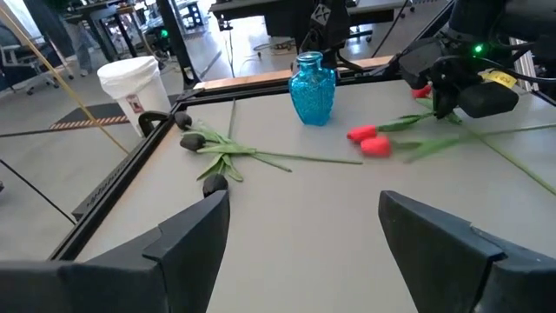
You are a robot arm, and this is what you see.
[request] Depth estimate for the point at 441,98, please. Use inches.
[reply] 17.1 inches
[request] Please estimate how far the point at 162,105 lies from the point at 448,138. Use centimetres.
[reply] 234.8 centimetres
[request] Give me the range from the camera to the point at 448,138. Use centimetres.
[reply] 43.9 centimetres
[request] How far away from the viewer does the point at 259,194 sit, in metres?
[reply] 0.415 metres
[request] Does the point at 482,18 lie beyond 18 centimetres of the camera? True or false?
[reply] true
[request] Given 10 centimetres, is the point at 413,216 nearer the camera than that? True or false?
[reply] true
